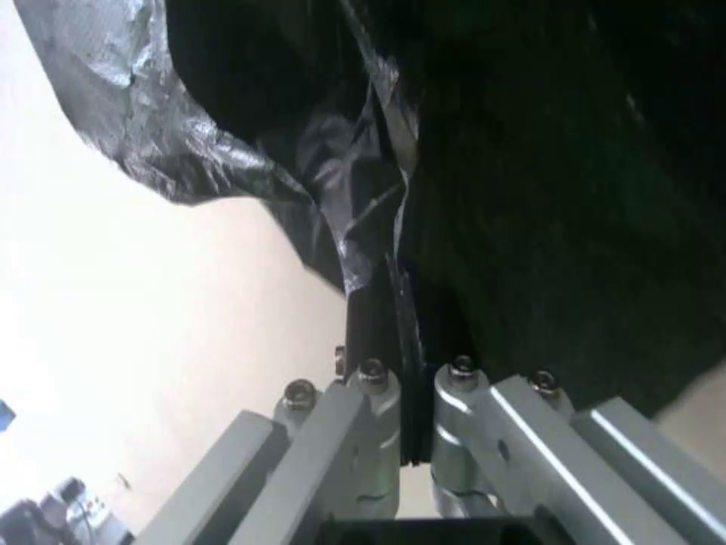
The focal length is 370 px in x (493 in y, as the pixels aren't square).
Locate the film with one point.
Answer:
[333, 173]

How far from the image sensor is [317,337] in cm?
40.2

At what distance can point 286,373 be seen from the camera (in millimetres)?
443

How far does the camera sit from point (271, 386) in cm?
46.7
